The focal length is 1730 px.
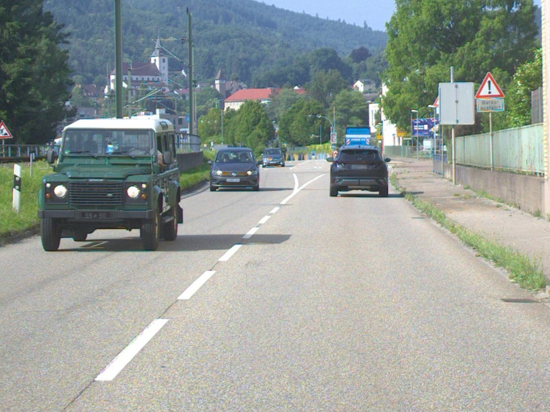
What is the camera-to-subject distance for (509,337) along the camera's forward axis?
14.0 meters

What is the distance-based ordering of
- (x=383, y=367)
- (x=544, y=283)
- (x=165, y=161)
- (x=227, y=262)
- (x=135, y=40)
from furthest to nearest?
(x=135, y=40) → (x=165, y=161) → (x=227, y=262) → (x=544, y=283) → (x=383, y=367)

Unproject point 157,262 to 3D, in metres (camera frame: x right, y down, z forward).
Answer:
(-1.53, 0.74, 22.72)

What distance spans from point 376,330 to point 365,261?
8.55 metres

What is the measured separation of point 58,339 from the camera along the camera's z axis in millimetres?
13850

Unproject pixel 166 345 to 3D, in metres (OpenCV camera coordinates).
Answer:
(-0.83, 1.07, 13.37)

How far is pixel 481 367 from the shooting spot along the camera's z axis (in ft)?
39.3

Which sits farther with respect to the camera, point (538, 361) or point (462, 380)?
point (538, 361)

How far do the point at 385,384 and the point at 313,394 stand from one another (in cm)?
71

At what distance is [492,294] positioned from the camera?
17865 mm

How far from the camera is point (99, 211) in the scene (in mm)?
26163

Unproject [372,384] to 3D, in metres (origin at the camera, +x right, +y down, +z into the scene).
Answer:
(0.63, 1.15, 11.22)

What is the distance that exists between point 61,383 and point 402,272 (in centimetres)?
1016

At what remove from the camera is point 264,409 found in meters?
10.2

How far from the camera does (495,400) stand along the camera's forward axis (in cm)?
1062

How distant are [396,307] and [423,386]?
18.1 ft

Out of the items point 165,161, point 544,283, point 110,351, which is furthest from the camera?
point 165,161

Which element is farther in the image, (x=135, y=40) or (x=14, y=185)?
(x=135, y=40)

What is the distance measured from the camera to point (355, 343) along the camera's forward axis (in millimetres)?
13486

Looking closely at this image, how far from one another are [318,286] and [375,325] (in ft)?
13.4

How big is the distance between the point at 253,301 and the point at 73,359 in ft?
15.4

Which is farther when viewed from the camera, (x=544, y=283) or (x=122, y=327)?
(x=544, y=283)

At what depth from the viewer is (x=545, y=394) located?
35.2ft
